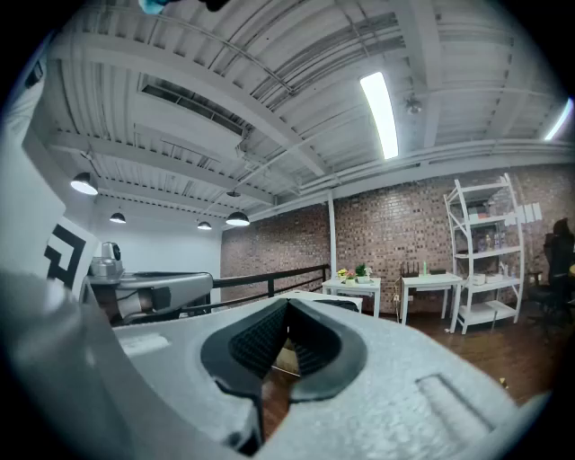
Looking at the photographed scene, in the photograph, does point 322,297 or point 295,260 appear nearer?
point 322,297

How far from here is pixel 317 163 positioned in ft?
7.334

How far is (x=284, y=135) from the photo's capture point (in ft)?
5.150

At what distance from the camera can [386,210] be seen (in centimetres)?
213.5

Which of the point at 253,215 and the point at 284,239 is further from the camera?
the point at 253,215

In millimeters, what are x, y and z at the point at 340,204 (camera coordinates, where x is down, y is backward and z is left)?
(-563, -2735, -1063)

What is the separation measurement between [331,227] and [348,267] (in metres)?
0.839

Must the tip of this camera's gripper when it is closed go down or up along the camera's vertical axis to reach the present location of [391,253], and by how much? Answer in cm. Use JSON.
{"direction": "down", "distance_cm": 33.7}

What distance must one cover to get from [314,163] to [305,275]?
233.7 cm

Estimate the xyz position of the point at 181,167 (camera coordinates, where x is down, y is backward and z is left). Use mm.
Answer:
(-1210, -2043, 2059)

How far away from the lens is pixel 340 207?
2725 millimetres

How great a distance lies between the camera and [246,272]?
14.719ft

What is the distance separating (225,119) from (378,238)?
2986 millimetres

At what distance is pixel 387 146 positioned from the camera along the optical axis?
125.8 cm

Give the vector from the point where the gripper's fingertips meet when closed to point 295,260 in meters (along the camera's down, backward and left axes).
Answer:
(0.659, -3.188, -0.147)

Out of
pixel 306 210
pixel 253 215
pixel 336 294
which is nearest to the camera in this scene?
pixel 336 294

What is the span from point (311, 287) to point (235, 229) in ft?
12.515

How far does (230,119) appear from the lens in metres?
1.444

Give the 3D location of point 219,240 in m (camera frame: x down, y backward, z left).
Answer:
(0.425, -5.900, 3.234)

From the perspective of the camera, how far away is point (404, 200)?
1.939 m

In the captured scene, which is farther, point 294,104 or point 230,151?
point 230,151

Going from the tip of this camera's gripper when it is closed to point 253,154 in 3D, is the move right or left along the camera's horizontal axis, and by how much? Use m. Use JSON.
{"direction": "left", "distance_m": 0.596}

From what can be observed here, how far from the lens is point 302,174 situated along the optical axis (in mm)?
2909

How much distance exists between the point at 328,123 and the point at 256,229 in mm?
3568

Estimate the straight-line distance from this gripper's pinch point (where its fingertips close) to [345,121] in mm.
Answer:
1765

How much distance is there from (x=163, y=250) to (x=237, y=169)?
4384mm

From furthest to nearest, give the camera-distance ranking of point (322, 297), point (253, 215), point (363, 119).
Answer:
point (253, 215) → point (363, 119) → point (322, 297)
